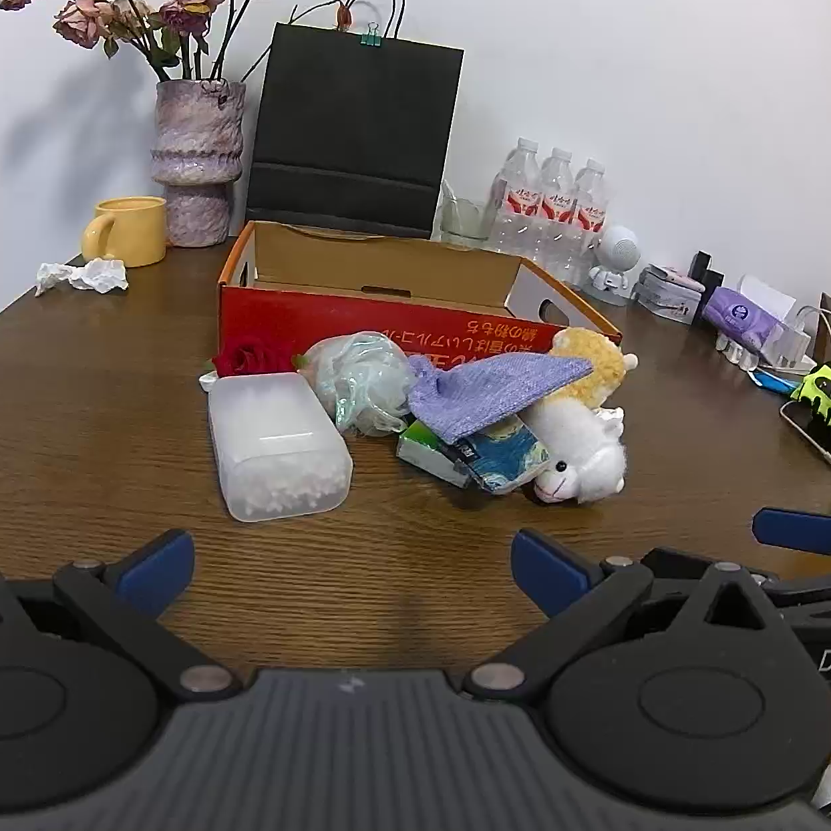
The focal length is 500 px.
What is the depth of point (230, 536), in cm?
24.5
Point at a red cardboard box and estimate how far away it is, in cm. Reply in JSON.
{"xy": [316, 298], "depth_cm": 34.0}
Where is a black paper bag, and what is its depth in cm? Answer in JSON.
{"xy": [354, 120], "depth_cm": 57.6}
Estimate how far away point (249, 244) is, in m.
0.484
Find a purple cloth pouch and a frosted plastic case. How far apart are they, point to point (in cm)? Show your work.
Purple cloth pouch: pixel (729, 310), depth ≈ 63.6 cm
Frosted plastic case: pixel (283, 461), depth ≈ 24.2 cm
Offset across the image ≈ 67.6 cm
Depth offset = 63.6 - 24.2 = 39.4 cm
Distance = √(offset across the image² + depth offset²) = √(67.6² + 39.4²) = 78.2 cm
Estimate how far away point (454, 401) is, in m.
0.284
